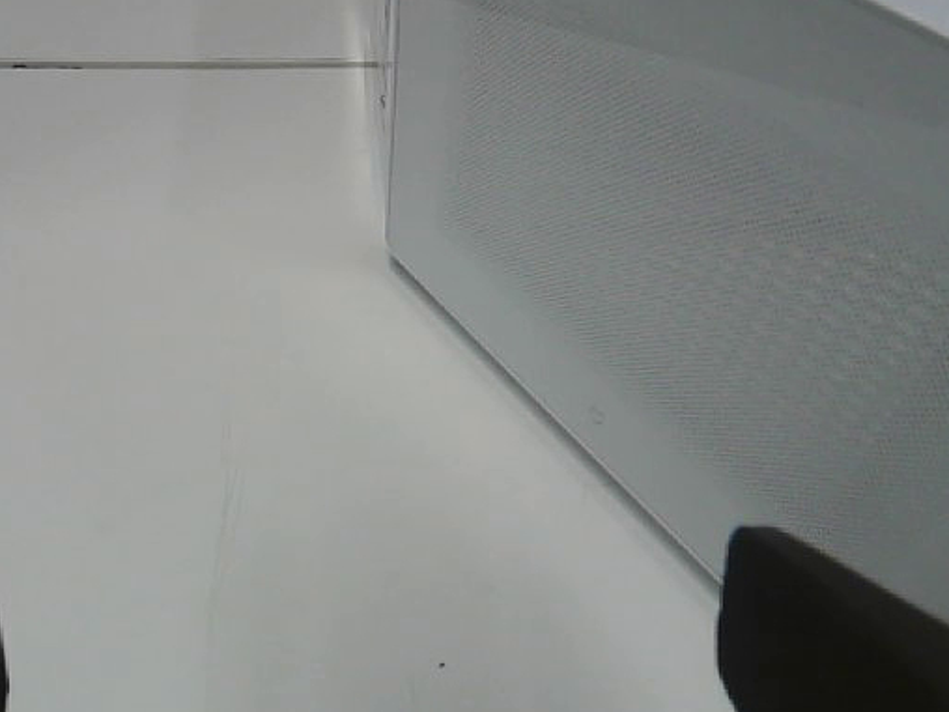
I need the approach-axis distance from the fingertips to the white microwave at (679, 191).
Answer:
9.0 inches.
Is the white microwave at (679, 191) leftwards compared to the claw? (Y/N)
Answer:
N.
